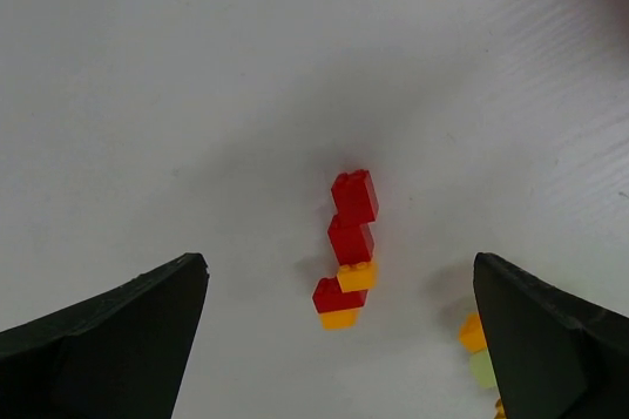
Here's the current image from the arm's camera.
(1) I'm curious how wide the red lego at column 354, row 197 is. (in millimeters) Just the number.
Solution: 19
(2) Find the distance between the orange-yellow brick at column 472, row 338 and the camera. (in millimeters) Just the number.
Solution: 213
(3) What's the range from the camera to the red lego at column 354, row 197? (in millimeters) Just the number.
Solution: 206
